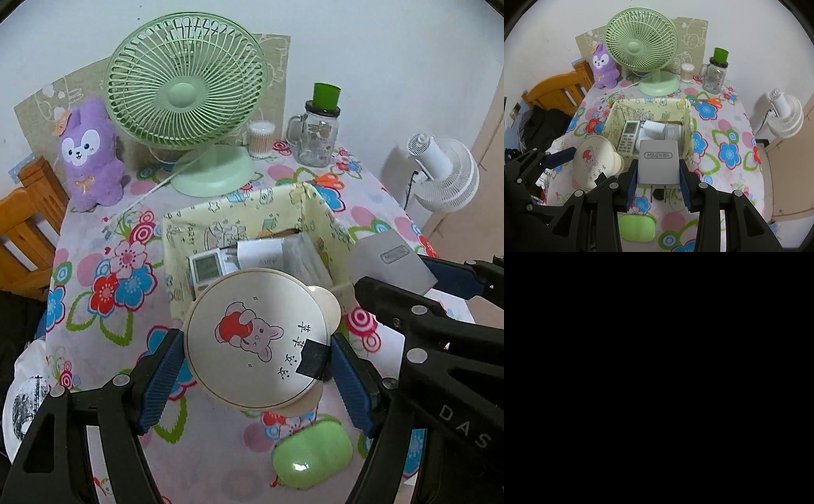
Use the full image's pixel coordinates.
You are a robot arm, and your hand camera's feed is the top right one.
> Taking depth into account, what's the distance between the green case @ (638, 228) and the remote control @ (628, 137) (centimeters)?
23.8 cm.
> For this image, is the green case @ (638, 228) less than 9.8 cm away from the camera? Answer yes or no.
No.
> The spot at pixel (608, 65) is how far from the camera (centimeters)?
41.5 cm.
